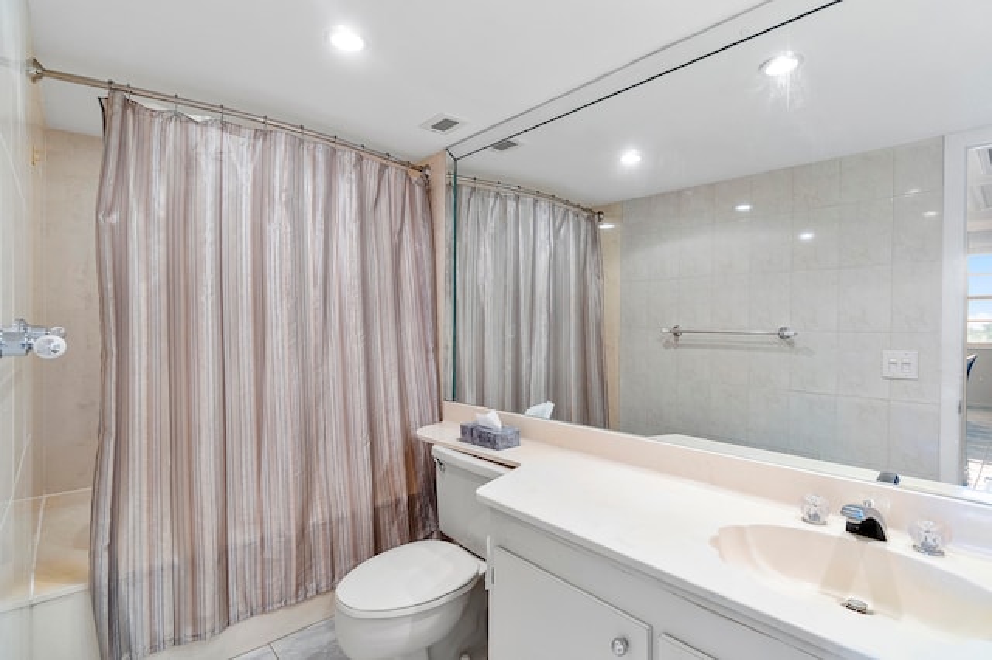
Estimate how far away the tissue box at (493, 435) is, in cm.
186.5
